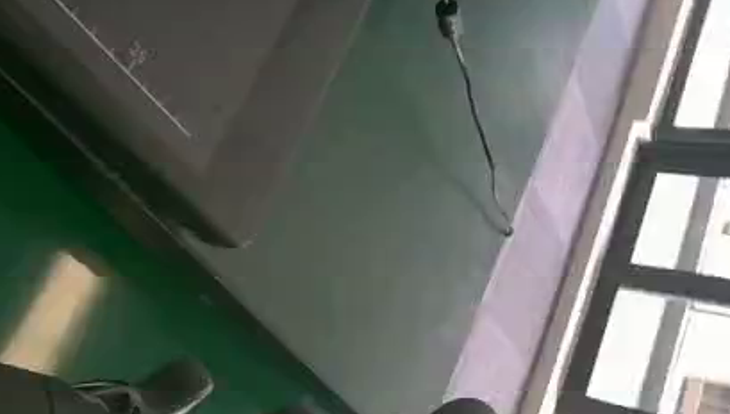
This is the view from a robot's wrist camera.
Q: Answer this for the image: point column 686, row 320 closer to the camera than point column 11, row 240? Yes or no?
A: no
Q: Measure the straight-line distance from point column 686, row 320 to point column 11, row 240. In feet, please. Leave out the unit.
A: 7.2
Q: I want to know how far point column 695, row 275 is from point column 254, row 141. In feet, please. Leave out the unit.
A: 7.1
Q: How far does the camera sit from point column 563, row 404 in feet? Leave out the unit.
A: 7.1
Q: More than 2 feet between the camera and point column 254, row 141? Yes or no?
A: no
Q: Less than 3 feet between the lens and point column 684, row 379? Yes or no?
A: no
